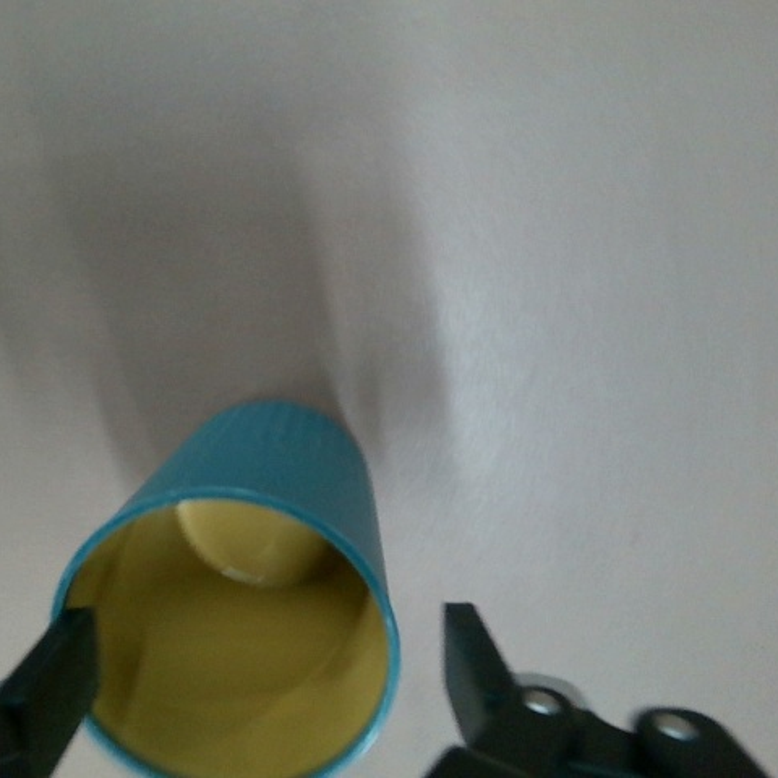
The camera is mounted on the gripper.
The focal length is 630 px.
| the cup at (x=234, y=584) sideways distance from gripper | Left: 1.6 centimeters. |
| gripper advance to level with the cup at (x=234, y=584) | 5.3 centimeters. |
